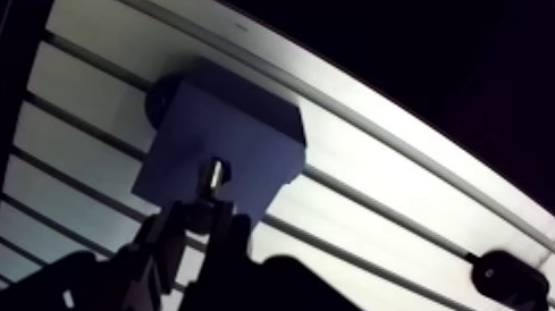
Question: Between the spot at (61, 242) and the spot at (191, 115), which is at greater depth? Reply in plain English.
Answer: It would be the spot at (61, 242).

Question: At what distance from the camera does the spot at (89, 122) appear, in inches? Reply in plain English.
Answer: Roughly 11.7 inches.

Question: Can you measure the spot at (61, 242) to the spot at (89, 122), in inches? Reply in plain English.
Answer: ~4.7 inches

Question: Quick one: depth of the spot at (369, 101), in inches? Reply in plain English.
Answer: That's 11.6 inches.

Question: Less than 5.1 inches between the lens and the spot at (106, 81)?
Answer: No

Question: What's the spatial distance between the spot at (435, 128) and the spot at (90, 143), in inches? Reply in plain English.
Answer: Approximately 10.1 inches.

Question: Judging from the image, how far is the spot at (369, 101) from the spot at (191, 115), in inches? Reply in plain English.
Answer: That's roughly 5.1 inches.

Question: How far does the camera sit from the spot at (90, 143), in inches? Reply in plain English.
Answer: About 12.0 inches from the camera.

